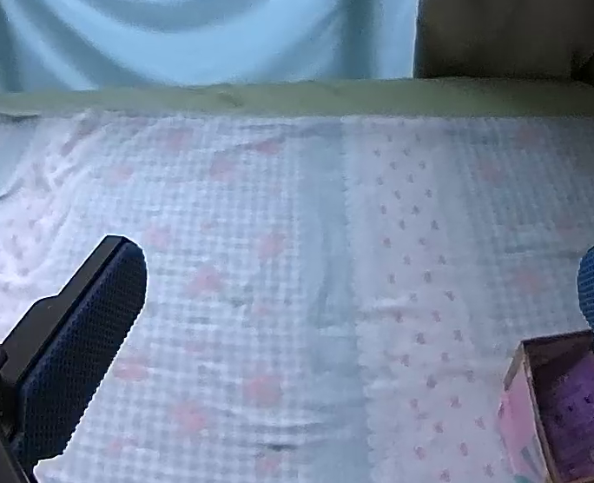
Prompt: i need the depth for the spot at pixel 495,202
Give it in m.
Response: 0.875 metres.

Prompt: How far into the scene is the spot at pixel 62,112, counting from the camera, in m?
Response: 1.108 metres.

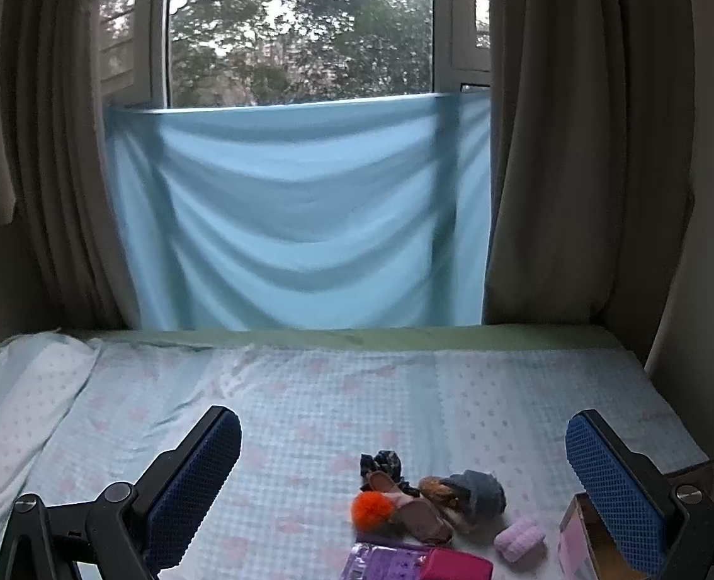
Prompt: i need the depth for the spot at pixel 439,298
Give it in m.
Response: 1.354 metres.

Prompt: How far into the scene is the spot at pixel 454,56, counting from the camera, in m?
Response: 0.992 metres.

